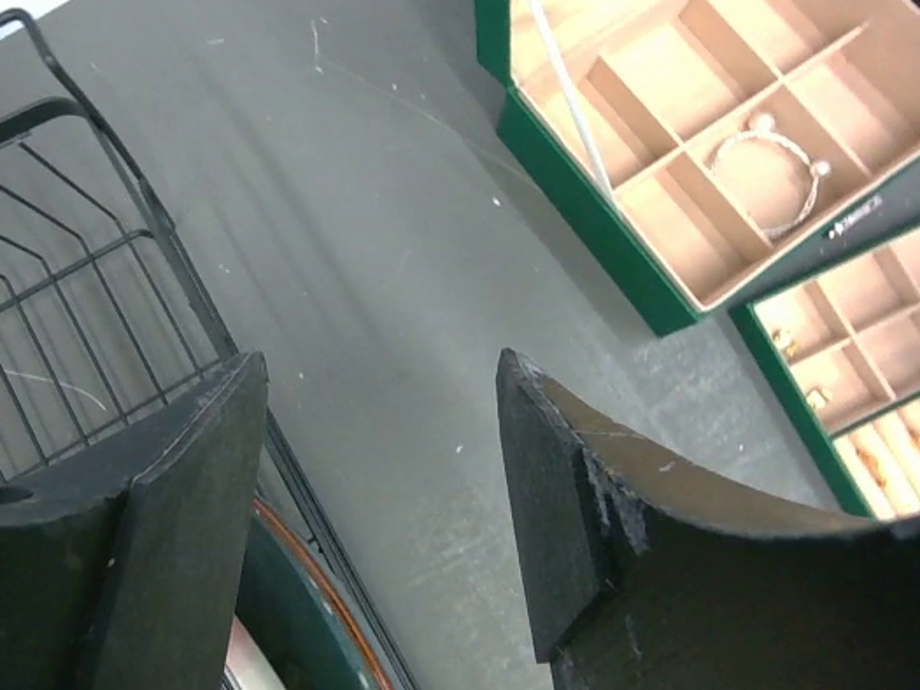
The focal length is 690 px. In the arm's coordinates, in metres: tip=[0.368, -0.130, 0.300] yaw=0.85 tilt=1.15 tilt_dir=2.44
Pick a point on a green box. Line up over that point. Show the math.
Green box: pixel (670, 305)
Where the gripper would land: (405, 440)
Error right in the picture: about 0.153 m
Error up in the picture: about 0.072 m
Picture right, in the arm's axes = (cos(yaw), sin(yaw)) = (cos(0.85), sin(0.85)) = (0.660, 0.751)
Picture up, in the arm's axes = (-sin(yaw), cos(yaw)) = (-0.751, 0.660)
Move = error right * picture right + error up * picture up = 0.153 * (0.660, 0.751) + 0.072 * (-0.751, 0.660) = (0.047, 0.162) m
Goal = tip + move = (0.368, -0.130) + (0.047, 0.162) = (0.415, 0.032) m
Length of the move = sqrt(0.047^2 + 0.162^2) = 0.169 m
Lined up before moving (within 0.02 m)? 0.169 >= 0.02, so no
